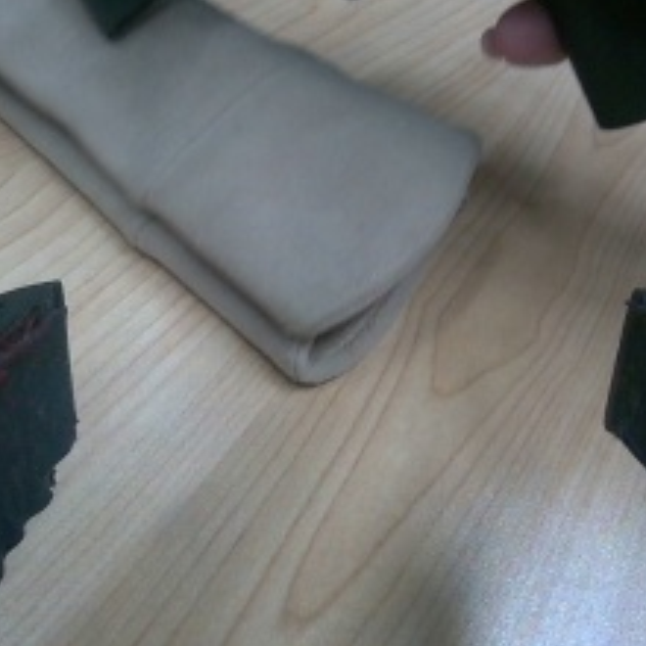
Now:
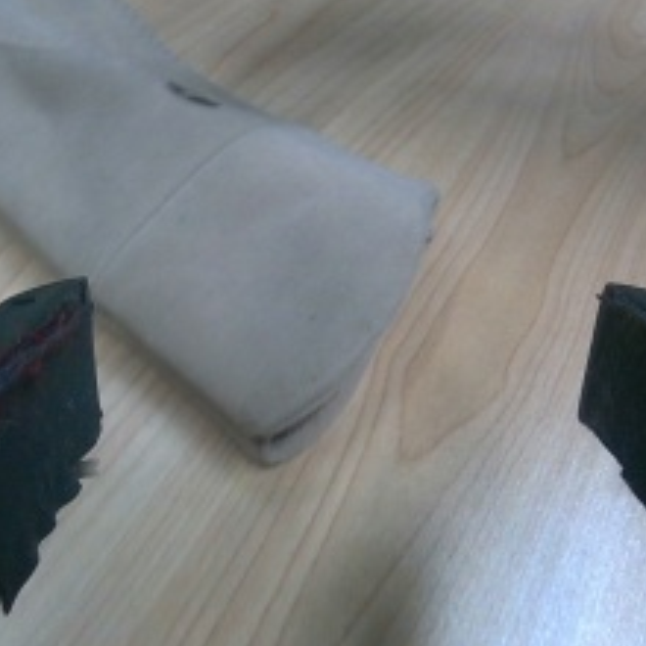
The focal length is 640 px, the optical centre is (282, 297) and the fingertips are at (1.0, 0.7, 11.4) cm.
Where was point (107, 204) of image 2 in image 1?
[164, 115]
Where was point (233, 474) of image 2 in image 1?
[270, 389]
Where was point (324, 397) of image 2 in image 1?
[370, 300]
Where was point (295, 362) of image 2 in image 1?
[341, 266]
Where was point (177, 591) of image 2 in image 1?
[209, 493]
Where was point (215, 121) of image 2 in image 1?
[267, 47]
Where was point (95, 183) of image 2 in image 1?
[153, 96]
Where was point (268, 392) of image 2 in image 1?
[314, 292]
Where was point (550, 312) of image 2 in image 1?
[582, 277]
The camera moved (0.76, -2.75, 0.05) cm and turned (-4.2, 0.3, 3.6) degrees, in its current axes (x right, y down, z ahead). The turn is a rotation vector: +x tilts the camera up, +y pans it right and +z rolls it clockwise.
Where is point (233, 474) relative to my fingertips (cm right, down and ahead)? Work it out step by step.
In image 1: (270, 389)
Lens distortion: small
Without the rotation = (270, 389) rotated by (4.2, -0.3, -3.6) degrees = (271, 342)
Disparity in y = 342 - 474 = -132 px
Pixels from centre = 342 - 297 = 45 px
Depth = (focal length * move down - pixels from centre * move ahead) / disparity = (640 * (-2.75) - 45 * 0.05) / (-132) = (-1760 - 2.25) / (-132) = -1762.25 / (-132) = 13.4 cm
Right of the camera = (x - centre x) * depth / focal length = (233 - 282) * 13.4 / 640 = -1.0 cm
Down from the camera = (y - centre y) * depth / focal length = (474 - 297) * 13.4 / 640 = 3.7 cm
Offset = (right, down, depth) - fingertips = (-1.0, 3.7, 13.4) - (1.0, 0.7, 11.4) = (-2.0, 3.0, 2.0) cm
Between the fingers? no
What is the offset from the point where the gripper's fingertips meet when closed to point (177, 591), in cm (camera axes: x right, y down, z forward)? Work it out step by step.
In image 1: (209, 493)
Lens distortion: small
Without the rotation = (209, 493) rotated by (4.2, -0.3, -3.6) degrees = (218, 447)
Disparity in y = 447 - 591 = -144 px
Pixels from centre = 447 - 297 = 150 px
Depth = (focal length * move down - pixels from centre * move ahead) / disparity = (640 * (-2.75) - 150 * 0.05) / (-144) = (-1760 - 7.5) / (-144) = -1767.5 / (-144) = 12.3 cm
Right of the camera = (x - centre x) * depth / focal length = (177 - 282) * 12.3 / 640 = -2.0 cm
Down from the camera = (y - centre y) * depth / focal length = (591 - 297) * 12.3 / 640 = 5.7 cm
Offset = (right, down, depth) - fingertips = (-2.0, 5.7, 12.3) - (1.0, 0.7, 11.4) = (-3.0, 5.0, 0.9) cm
Between the fingers? no
